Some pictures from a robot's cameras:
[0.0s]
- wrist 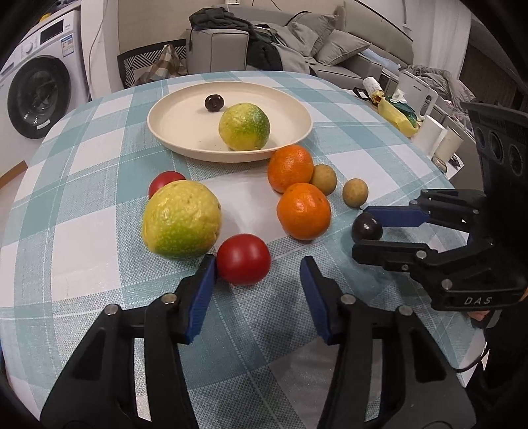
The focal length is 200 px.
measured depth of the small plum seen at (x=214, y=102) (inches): 9.3
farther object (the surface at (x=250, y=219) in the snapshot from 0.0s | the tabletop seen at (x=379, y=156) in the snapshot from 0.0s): tabletop seen at (x=379, y=156) in the snapshot from 0.0s
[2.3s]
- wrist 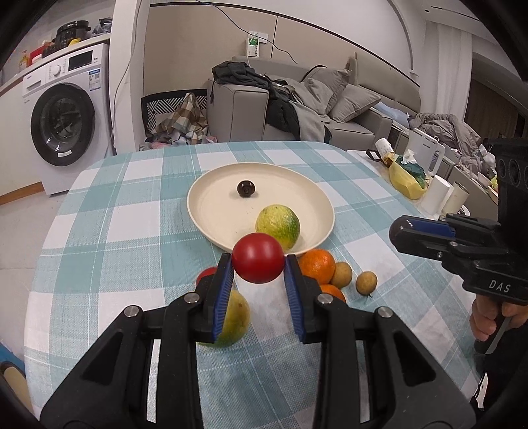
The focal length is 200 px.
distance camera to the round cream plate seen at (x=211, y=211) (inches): 10.4
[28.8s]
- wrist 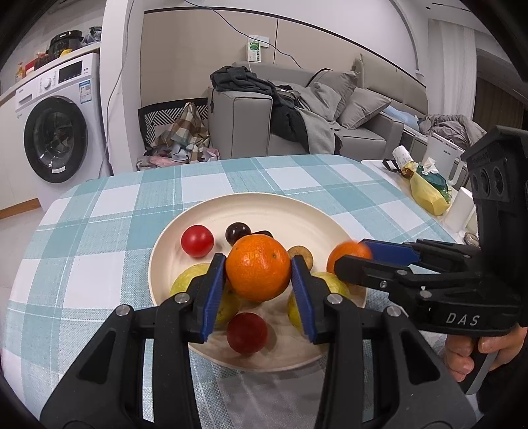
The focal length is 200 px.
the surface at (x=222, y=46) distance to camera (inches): 44.1
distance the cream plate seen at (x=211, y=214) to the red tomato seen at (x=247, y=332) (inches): 5.7
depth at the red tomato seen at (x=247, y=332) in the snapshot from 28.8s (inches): 4.3
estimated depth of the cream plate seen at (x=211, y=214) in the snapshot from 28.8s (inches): 8.9
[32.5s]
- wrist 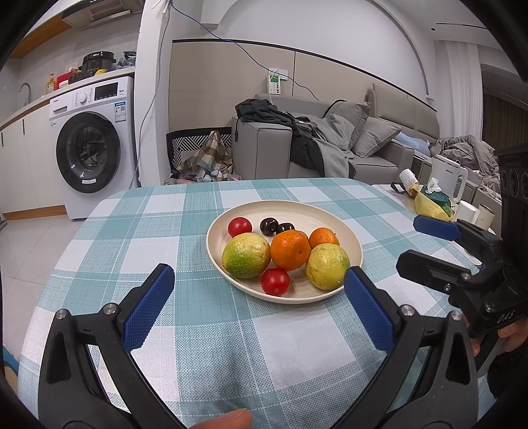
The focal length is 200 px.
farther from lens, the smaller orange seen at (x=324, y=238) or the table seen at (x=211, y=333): smaller orange
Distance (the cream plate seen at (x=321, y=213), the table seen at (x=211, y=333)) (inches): 9.3
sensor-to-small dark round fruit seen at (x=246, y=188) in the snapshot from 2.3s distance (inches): 11.3
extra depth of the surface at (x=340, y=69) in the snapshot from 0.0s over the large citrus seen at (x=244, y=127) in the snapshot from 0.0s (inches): 37.9
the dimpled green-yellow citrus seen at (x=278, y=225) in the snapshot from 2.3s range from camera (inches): 7.9
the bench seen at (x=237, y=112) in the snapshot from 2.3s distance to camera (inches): 34.9
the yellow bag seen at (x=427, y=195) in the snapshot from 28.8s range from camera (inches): 17.3
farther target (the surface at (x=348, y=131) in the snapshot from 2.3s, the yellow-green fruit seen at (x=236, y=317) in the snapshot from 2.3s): surface at (x=348, y=131) in the snapshot from 2.3s
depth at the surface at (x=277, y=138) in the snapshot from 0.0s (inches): 8.8
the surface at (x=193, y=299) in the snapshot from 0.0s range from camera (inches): 3.0
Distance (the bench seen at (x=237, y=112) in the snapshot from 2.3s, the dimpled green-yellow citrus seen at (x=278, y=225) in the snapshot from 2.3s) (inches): 32.9
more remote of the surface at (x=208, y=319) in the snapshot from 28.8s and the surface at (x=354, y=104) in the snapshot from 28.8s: surface at (x=354, y=104) in the snapshot from 28.8s
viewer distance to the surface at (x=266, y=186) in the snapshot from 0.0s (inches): 7.1
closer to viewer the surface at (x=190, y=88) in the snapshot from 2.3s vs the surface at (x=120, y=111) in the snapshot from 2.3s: surface at (x=120, y=111) in the snapshot from 2.3s
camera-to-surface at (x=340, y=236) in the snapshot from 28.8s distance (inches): 8.0
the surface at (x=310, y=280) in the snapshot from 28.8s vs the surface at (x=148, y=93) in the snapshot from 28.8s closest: surface at (x=310, y=280) in the snapshot from 28.8s
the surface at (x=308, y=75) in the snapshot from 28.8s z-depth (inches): 54.4
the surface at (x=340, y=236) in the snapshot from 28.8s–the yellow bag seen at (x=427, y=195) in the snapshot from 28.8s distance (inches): 18.9
